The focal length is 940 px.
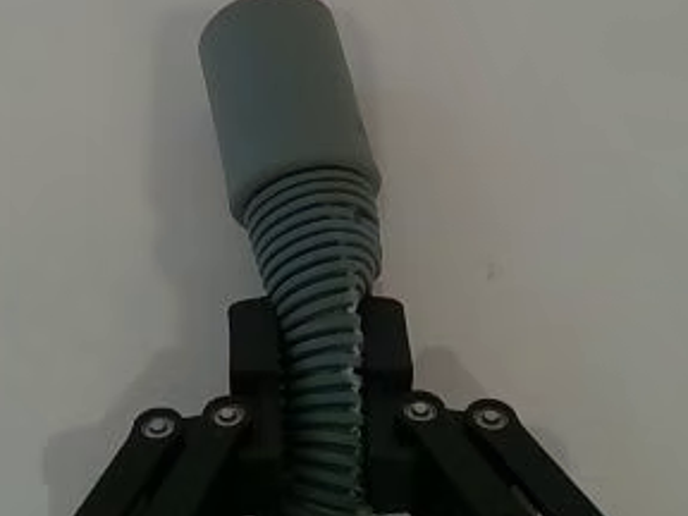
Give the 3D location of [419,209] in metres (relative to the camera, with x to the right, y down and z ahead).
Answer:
(0.013, -0.009, 0.170)

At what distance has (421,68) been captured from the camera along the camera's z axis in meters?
0.181

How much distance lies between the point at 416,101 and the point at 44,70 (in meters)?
0.076

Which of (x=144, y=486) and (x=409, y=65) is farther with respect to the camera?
(x=409, y=65)

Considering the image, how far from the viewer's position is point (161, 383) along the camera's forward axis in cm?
16.2

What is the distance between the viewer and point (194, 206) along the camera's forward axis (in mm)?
174

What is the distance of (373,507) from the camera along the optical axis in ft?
0.503

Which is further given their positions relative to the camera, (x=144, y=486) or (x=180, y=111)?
(x=180, y=111)

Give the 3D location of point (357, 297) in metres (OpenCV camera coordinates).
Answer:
(0.002, 0.007, 0.165)

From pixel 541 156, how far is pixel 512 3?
0.110 ft

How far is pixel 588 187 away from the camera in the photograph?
0.173 m

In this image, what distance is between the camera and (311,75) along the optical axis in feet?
0.571

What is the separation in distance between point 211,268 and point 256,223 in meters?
0.012

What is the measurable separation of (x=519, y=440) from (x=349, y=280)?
0.039 meters

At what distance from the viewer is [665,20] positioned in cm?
18.3

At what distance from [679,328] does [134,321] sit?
95 millimetres

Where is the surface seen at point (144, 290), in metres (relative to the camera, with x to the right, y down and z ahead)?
(-0.036, 0.006, 0.169)

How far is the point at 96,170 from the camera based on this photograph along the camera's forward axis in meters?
0.177

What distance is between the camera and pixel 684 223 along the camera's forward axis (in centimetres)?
17.0

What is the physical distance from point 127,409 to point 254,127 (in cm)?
5.5
